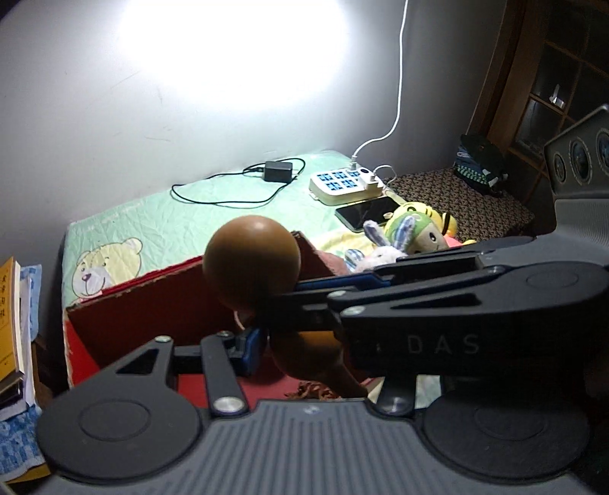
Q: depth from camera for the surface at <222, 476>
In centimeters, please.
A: Around 3.6 cm.
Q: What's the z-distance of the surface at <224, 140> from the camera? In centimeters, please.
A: Its depth is about 59.8 cm.
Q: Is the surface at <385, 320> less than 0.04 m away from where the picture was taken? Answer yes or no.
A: No
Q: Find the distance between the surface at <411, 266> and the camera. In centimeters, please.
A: Close to 14.0 cm.
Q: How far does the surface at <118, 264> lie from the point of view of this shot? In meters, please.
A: Depth: 0.413 m.
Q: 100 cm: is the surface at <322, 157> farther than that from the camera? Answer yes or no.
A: No
